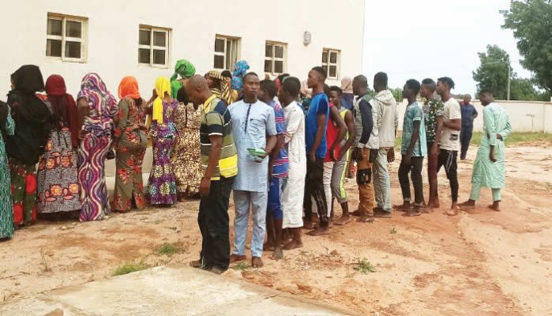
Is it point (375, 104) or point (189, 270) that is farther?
point (375, 104)

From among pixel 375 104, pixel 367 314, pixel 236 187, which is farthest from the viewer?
pixel 375 104

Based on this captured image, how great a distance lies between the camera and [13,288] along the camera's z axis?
502 centimetres

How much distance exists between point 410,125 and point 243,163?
11.2 ft

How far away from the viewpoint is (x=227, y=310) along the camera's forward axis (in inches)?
155

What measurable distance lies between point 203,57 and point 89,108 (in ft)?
14.3

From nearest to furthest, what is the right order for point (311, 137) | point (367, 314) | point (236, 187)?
point (367, 314) → point (236, 187) → point (311, 137)

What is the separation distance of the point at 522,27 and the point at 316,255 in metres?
35.9

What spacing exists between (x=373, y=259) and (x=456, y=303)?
1279 mm

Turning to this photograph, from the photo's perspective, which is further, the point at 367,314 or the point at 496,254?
the point at 496,254

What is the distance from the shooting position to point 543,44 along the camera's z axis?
36719 millimetres

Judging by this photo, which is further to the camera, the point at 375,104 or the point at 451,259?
the point at 375,104

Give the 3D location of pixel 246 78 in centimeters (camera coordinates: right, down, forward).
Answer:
(-27, -72, 553)

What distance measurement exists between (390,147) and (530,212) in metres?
2.80

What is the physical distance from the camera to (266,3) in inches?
488

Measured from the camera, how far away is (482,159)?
29.9 ft

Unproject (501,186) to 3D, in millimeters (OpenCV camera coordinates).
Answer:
(3324, 426, 9000)

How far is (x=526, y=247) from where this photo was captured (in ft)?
23.8

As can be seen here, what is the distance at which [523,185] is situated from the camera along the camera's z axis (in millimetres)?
11977

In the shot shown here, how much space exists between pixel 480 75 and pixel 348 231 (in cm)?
5045

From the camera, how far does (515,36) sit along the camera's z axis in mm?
38469

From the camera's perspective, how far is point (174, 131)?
328 inches

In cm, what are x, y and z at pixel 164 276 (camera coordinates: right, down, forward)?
(-85, 90, 465)
